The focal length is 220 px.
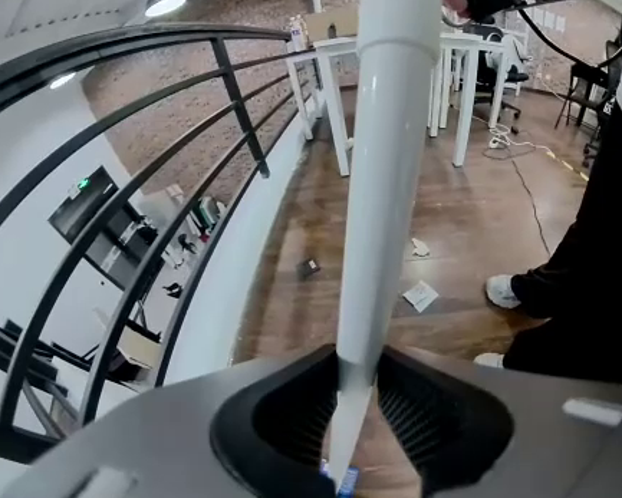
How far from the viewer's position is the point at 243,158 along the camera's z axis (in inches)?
172.25

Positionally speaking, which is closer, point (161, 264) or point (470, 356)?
point (470, 356)

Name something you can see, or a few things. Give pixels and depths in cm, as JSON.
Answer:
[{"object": "pole", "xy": [384, 161], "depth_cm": 6.2}]

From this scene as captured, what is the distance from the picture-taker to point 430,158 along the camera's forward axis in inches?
49.13

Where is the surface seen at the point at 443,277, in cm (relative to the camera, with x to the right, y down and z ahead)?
(48.2, 11.0, 70.0)

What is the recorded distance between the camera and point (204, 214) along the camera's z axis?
5.320 meters

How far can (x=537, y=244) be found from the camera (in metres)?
0.632

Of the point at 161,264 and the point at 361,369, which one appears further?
the point at 161,264

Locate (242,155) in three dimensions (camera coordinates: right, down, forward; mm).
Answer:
(-1479, -1922, 4322)

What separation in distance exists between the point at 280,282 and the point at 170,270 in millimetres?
4960

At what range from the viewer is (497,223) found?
0.771m

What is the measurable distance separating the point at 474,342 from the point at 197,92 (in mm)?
5055

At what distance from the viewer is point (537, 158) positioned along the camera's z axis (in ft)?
3.250

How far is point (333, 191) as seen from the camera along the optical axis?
1.241 m

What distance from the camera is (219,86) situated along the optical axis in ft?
10.871

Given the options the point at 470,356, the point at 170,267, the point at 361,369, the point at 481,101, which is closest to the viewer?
the point at 361,369

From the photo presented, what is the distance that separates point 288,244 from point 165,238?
53.4 cm

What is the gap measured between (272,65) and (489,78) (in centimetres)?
325.4
